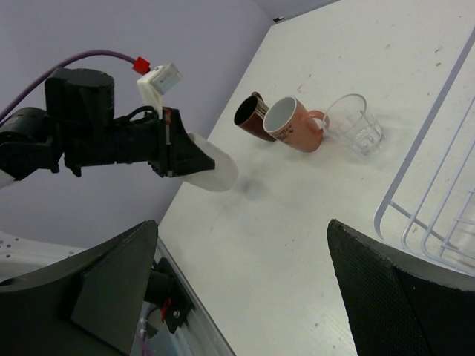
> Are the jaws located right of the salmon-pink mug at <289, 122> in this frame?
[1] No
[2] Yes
[1]
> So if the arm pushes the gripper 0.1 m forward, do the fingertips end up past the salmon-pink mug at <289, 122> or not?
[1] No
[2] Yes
[1]
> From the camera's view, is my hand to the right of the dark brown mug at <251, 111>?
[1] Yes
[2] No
[2]
